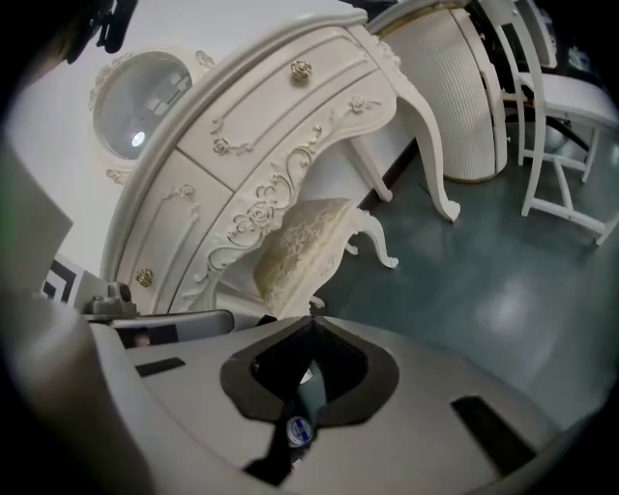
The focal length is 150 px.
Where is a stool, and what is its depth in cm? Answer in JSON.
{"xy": [302, 244], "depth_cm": 35.1}
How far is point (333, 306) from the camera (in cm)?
67.7
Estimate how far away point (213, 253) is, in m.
0.216
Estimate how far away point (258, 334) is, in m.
0.076
